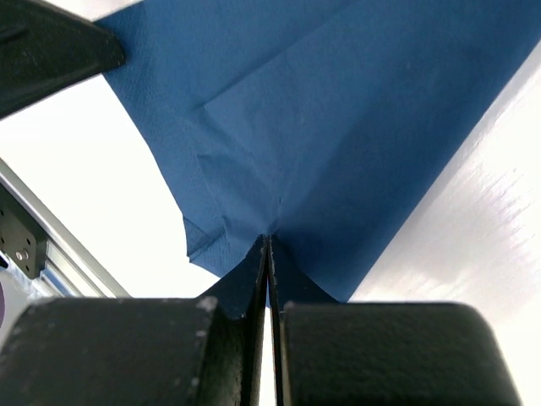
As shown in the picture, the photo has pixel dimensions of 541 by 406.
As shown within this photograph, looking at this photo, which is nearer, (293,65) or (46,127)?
(293,65)

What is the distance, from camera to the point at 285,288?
0.087 metres

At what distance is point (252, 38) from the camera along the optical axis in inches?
4.99

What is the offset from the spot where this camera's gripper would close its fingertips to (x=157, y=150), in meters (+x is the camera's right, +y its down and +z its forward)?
(-0.057, -0.045, 0.023)

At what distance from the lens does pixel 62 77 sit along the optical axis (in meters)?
0.134

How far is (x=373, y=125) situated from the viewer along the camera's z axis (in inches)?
4.56

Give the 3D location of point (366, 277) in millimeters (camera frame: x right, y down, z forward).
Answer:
(41, 33, 144)

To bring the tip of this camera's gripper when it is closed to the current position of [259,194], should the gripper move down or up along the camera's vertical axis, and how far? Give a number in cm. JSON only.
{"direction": "up", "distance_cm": 2.1}

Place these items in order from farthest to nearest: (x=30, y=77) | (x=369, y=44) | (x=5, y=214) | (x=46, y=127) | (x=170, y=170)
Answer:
(x=5, y=214), (x=46, y=127), (x=170, y=170), (x=30, y=77), (x=369, y=44)

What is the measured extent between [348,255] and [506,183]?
6.3 cm

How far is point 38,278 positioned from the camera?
1.063 feet

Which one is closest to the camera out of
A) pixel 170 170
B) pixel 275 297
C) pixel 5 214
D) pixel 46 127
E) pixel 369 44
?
pixel 275 297

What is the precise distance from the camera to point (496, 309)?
0.120 m

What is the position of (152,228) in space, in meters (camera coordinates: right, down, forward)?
(-0.075, 0.016, 0.207)

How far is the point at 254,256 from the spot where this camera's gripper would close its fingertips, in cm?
3.5

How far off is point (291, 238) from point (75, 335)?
4.74 inches

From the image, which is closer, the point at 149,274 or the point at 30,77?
the point at 30,77

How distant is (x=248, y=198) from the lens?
0.501ft

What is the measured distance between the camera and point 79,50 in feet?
0.441

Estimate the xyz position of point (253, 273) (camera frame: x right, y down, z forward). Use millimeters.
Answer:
(-5, 21, 98)

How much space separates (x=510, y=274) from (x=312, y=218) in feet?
0.241

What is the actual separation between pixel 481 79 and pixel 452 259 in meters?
0.063

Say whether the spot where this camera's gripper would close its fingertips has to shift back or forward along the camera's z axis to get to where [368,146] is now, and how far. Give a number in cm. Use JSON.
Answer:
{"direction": "back", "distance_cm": 3.0}

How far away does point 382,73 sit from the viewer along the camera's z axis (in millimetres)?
108

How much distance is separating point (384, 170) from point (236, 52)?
7.4cm

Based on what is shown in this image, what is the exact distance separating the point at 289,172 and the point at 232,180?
1.17 inches
